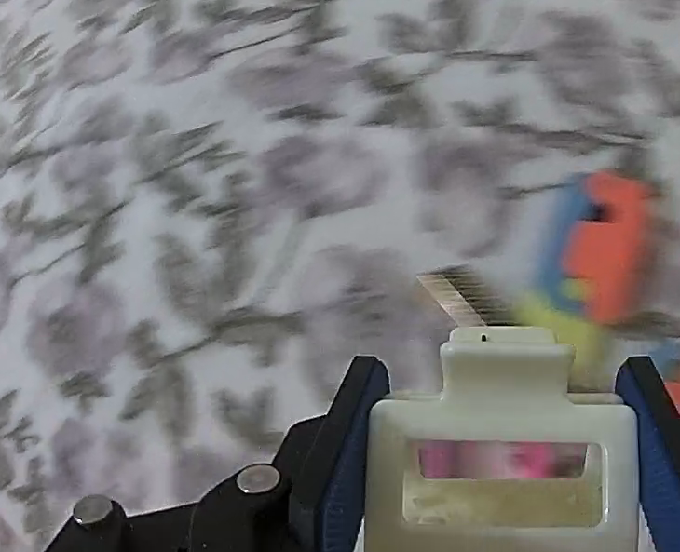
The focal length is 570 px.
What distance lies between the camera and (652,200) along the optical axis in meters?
0.25

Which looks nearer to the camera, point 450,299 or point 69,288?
point 450,299

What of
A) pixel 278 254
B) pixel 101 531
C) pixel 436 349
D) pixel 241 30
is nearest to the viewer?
pixel 101 531

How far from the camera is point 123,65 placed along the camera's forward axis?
358 mm

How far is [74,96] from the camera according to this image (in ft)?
1.17

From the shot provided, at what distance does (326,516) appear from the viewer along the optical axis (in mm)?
79

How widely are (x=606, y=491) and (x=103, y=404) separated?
259 mm

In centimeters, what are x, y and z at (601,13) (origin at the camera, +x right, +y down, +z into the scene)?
(15.2, -16.1, 29.4)

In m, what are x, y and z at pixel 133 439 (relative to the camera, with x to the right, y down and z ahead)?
(-0.108, 0.082, 0.271)

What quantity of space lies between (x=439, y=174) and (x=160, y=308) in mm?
160

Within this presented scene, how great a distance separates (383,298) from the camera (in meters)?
0.27

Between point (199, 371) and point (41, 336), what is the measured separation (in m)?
0.11

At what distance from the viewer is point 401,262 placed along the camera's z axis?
0.891ft

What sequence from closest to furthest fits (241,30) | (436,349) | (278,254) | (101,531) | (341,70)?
(101,531) < (436,349) < (278,254) < (341,70) < (241,30)

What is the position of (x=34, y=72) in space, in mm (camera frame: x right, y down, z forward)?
(-248, -145, 381)

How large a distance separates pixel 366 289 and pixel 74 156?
214 mm

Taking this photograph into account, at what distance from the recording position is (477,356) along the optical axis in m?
0.10

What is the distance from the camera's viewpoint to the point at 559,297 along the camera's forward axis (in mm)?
235

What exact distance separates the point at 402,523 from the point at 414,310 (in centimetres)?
17.1

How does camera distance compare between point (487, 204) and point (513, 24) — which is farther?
point (513, 24)

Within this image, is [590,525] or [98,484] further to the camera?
[98,484]

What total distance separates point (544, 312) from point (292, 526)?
7.33 inches

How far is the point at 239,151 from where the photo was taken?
1.017 feet
